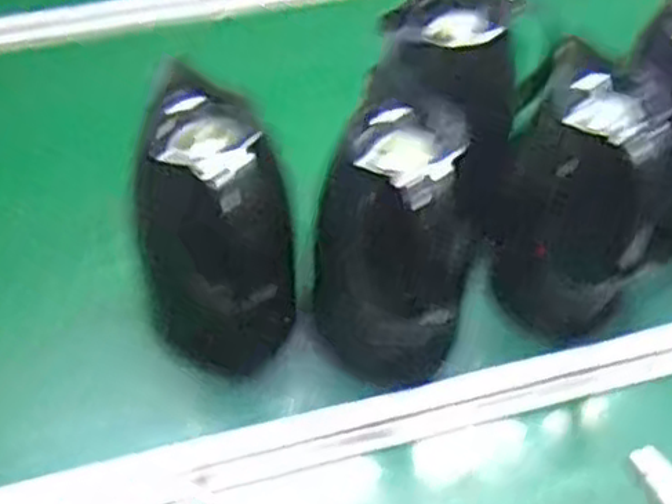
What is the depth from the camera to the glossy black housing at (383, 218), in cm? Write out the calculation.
Edges: (424, 91), (365, 381)
Actual span across the line of sight ≈ 21.7 cm
Span in the image = √((424 − 365)² + (381 − 91)²) = 296 px
Focal length ≈ 950 px
Depth = focal length × actual span / span in the image = 950 × 21.7 / 296 = 69.6 cm
